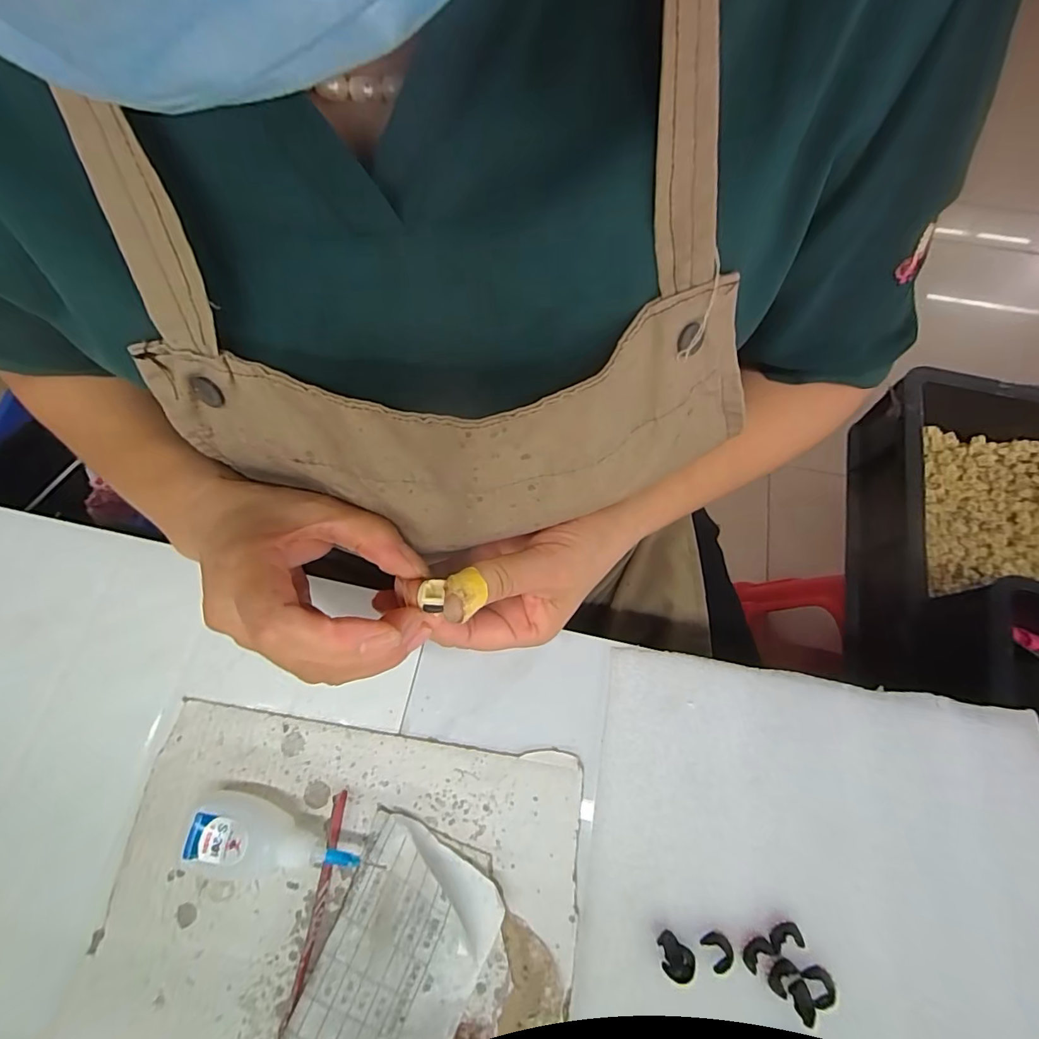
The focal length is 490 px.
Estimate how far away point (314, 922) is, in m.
0.238
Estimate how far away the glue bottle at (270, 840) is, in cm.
24.5
